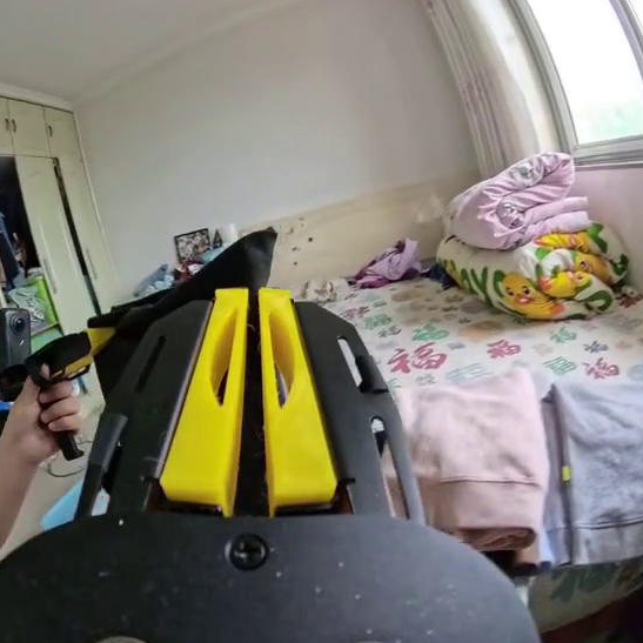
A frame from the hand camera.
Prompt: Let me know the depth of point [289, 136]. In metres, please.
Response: 2.36 meters

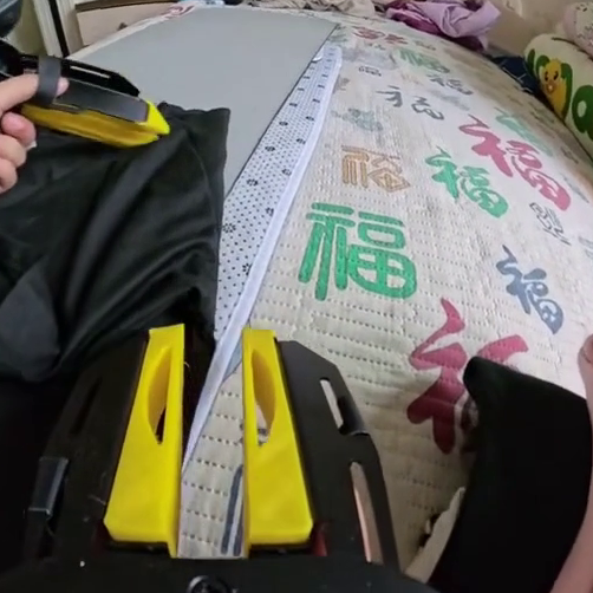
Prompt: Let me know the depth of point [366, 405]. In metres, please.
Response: 0.19 meters

